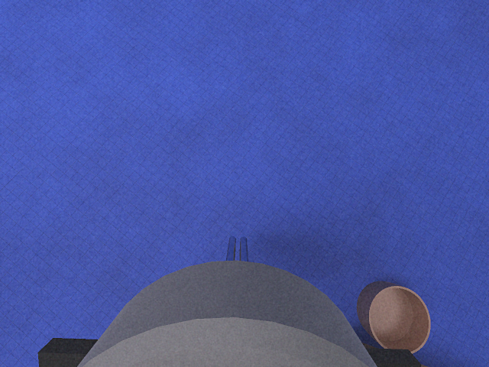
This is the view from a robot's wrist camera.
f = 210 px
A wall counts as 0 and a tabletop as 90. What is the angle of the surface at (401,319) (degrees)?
about 90 degrees
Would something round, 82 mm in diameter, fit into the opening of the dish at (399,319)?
no
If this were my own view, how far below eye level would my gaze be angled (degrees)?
about 80 degrees
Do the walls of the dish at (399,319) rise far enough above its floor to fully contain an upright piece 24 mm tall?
no
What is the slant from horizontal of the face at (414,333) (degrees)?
about 87 degrees
